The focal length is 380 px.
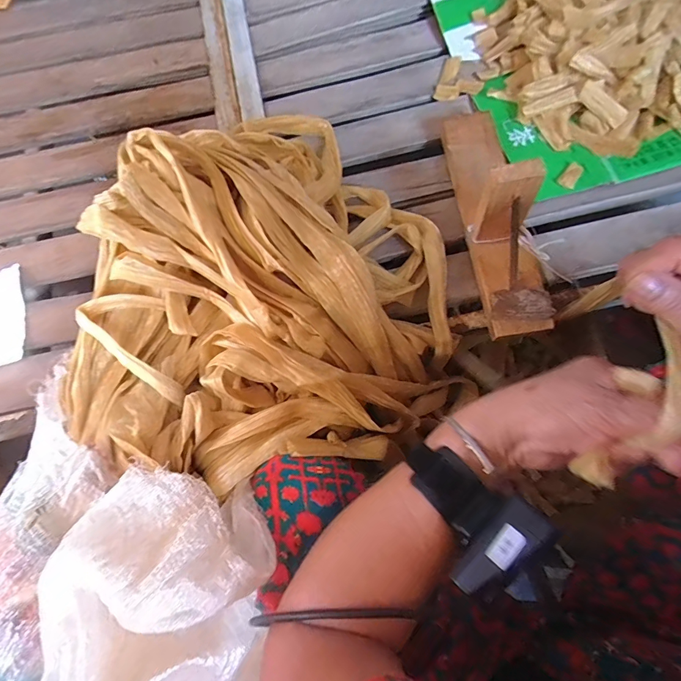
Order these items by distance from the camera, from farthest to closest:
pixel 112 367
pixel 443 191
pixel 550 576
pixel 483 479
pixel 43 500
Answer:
pixel 550 576
pixel 443 191
pixel 112 367
pixel 43 500
pixel 483 479

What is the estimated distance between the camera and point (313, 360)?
37.3 cm

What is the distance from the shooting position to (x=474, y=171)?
0.44m

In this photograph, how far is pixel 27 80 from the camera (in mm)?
564

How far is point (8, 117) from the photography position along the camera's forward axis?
55.0 cm

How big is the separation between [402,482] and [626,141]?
47.6 centimetres

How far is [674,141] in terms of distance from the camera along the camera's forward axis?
1.488 ft

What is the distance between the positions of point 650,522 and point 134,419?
51.0cm

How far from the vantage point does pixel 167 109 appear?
21.27 inches

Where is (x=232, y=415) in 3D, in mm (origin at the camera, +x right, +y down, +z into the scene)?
(-108, 76, 386)

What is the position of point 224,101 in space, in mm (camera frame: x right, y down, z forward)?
(-162, -334, 536)

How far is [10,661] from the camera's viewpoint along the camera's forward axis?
11.70 inches

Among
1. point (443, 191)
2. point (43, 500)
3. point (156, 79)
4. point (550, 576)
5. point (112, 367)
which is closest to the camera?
point (43, 500)

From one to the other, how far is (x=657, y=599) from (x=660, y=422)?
25.5 centimetres

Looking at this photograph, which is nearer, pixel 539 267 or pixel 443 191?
pixel 539 267

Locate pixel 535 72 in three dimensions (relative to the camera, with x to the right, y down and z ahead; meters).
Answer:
(0.233, -0.320, 0.458)

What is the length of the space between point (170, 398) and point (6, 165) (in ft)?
1.45

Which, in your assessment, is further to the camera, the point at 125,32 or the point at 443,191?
the point at 125,32

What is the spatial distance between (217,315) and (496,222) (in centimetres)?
30.0

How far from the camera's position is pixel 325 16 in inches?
21.48

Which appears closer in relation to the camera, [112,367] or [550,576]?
[112,367]

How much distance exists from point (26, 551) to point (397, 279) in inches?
16.72

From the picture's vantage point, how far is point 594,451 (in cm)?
23.7
